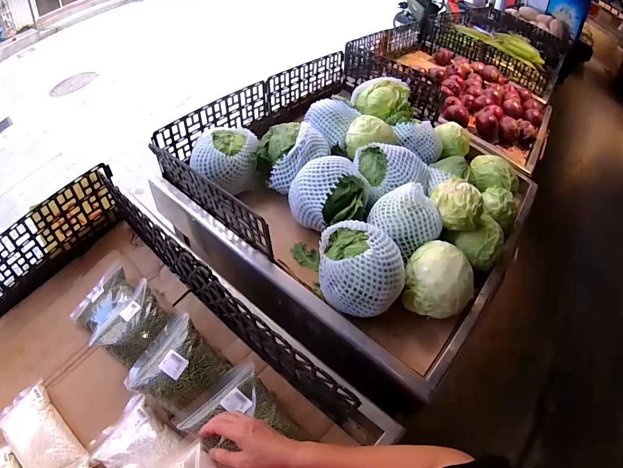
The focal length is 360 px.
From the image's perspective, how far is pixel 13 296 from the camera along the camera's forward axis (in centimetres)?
55.7

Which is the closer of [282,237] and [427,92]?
[282,237]

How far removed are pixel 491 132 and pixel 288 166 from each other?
29.74 inches

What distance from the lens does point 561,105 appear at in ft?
7.180

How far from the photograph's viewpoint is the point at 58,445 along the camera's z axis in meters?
0.390

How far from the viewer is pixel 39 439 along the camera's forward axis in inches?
14.99

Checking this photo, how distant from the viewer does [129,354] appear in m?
0.485

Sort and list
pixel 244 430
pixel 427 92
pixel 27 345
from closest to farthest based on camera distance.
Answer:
pixel 244 430 < pixel 27 345 < pixel 427 92

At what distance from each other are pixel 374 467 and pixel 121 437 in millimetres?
380

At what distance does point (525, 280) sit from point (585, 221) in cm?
70.8

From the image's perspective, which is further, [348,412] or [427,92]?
[427,92]

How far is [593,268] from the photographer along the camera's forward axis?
5.003ft

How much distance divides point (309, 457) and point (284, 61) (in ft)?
11.794

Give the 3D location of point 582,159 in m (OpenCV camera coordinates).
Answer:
(1.916, -0.559, 1.986)

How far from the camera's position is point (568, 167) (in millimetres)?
1951

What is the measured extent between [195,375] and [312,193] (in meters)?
0.411

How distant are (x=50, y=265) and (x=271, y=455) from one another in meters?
0.607

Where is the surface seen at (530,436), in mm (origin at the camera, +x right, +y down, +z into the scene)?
(875, 751, 1056)

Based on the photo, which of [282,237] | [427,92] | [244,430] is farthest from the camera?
[427,92]

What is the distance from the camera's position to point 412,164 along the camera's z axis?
793 mm

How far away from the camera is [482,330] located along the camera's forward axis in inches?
51.68

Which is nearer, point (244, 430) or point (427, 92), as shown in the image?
point (244, 430)

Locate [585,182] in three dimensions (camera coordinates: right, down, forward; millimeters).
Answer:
(1794, -370, 1849)
